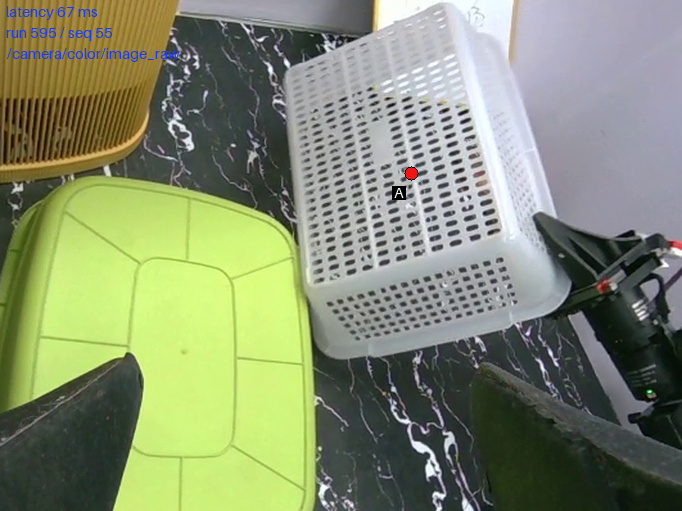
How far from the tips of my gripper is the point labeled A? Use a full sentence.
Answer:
From the end effector fingertips to the point labeled A it is 0.379 meters.
